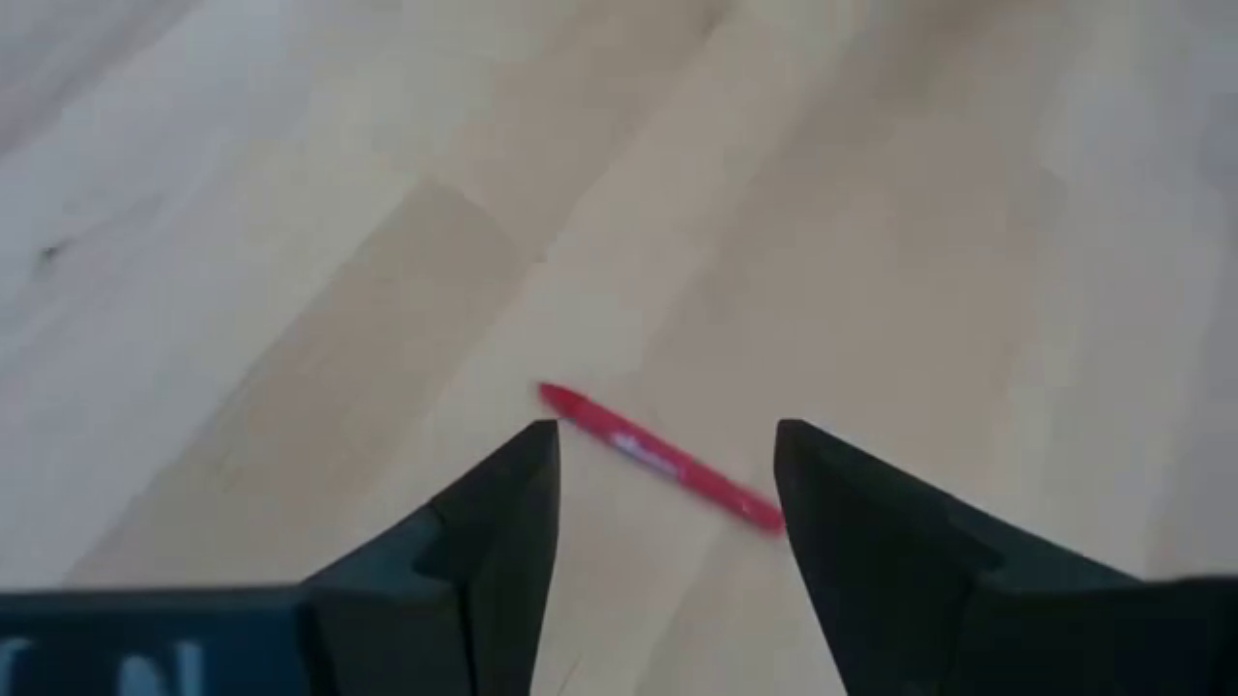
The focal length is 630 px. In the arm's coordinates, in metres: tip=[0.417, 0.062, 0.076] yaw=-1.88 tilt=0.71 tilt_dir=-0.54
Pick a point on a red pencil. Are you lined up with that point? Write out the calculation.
Red pencil: pixel (604, 424)
Going straight down, the gripper lands at: (595, 495)
Offset right in the image ≈ 0.002 m
Offset up in the image ≈ 0.022 m
Image right, in the arm's axes = (cos(yaw), sin(yaw)) = (cos(-1.88), sin(-1.88)) = (-0.304, -0.953)
Image up, in the arm's axes = (-sin(yaw), cos(yaw)) = (0.953, -0.304)
Move = offset right × image right + offset up × image up = 0.002 × (-0.304, -0.953) + 0.022 × (0.953, -0.304) = (0.020, -0.009) m
Target = tip + move = (0.417, 0.062) + (0.020, -0.009) = (0.437, 0.053) m
Length of the move = √(0.020² + (-0.009)²) = 0.022 m
Lined up (within 0.02 m)? 0.022 ≥ 0.02, so no
